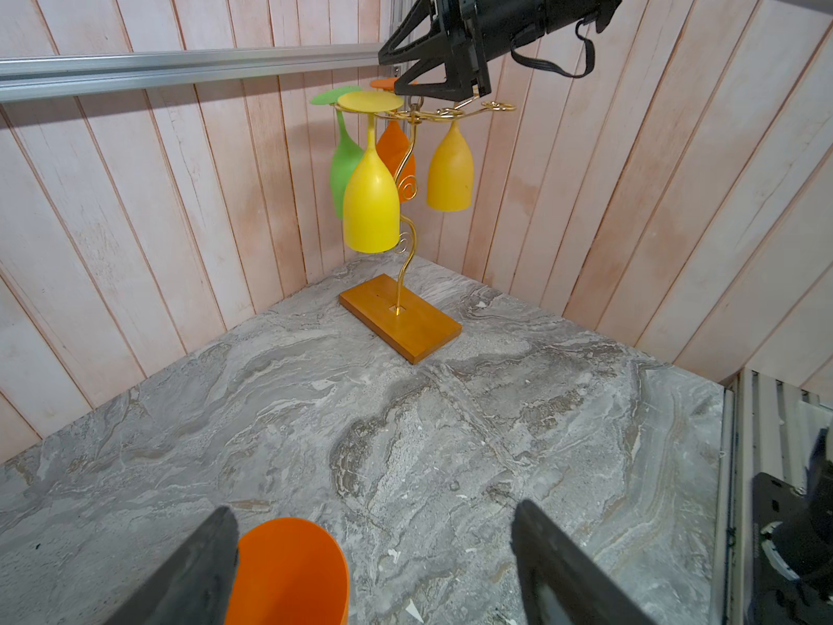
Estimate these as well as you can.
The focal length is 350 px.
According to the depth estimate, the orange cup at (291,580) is 255 mm from the camera.
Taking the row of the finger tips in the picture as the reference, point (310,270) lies above it.
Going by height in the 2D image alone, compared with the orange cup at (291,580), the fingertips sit higher.
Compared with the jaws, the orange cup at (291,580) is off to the left.
